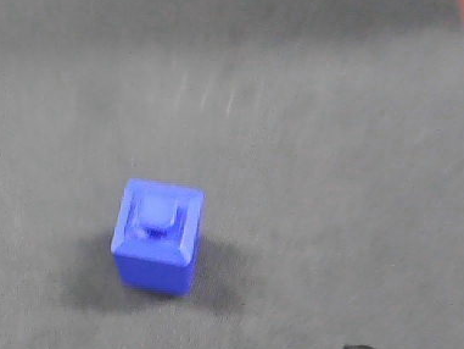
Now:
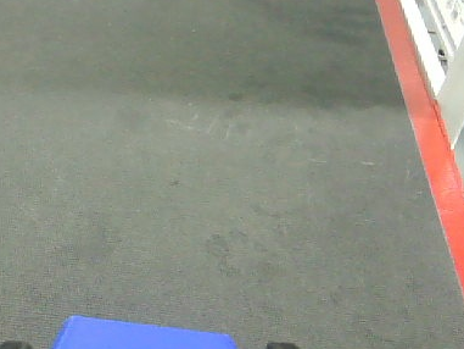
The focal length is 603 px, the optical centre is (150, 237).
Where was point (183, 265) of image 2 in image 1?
[187, 342]
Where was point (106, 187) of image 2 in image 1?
[79, 224]
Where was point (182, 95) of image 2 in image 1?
[162, 46]
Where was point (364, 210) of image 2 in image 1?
[414, 221]
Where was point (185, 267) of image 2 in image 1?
[190, 346]
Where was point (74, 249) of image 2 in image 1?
[51, 333]
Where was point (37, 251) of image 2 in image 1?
[5, 344]
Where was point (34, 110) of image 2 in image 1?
out of view
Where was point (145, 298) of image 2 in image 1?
out of view
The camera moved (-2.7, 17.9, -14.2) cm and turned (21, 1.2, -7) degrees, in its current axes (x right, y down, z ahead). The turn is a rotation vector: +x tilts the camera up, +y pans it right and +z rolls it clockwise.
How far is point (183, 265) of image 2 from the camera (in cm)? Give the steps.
Same point in image 1: (187, 342)
Lens distortion: small
With the camera's turn undone = (187, 342) rotated by (-21, -1.2, 7) degrees = (149, 601)
Disparity in y = 601 - 265 = 336 px
Pixels from centre = 601 - 237 = 364 px
Depth = (focal length * move down - pixels from centre * move ahead) / disparity = (603 * 17.9 - 364 * (-14.2)) / 336 = (10793.7 - (-5168.8)) / 336 = 15962.5 / 336 = 47.5 cm
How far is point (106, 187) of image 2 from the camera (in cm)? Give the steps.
Same point in image 1: (79, 224)
Lens distortion: small
With the camera's turn undone = (79, 224) rotated by (-21, -1.2, 7) degrees = (49, 443)
Disparity in y = 443 - 187 = 256 px
Pixels from centre = 443 - 237 = 206 px
Depth = (focal length * move down - pixels from centre * move ahead) / disparity = (603 * 17.9 - 206 * (-14.2)) / 256 = (10793.7 - (-2925.2)) / 256 = 13718.9 / 256 = 53.6 cm
